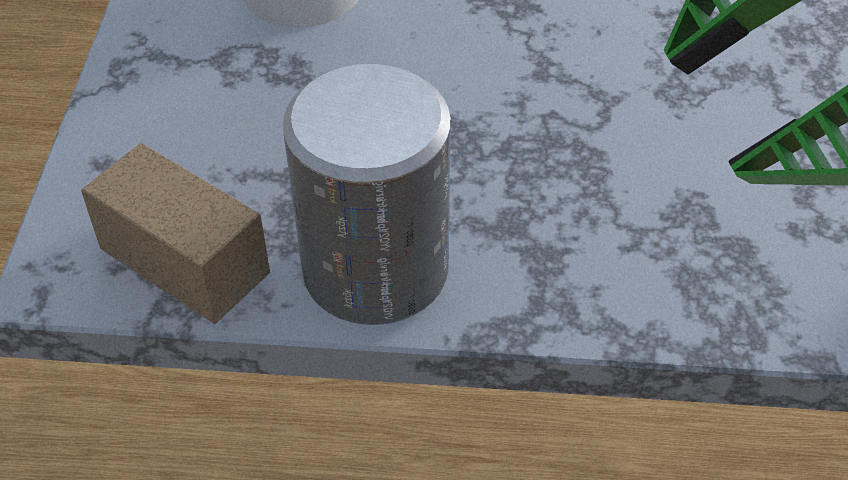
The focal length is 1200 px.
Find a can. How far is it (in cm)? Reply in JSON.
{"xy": [370, 191], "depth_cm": 51.3}
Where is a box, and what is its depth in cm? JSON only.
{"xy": [178, 231], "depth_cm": 57.0}
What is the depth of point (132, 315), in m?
0.60
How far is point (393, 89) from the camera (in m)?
0.54
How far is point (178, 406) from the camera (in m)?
1.63
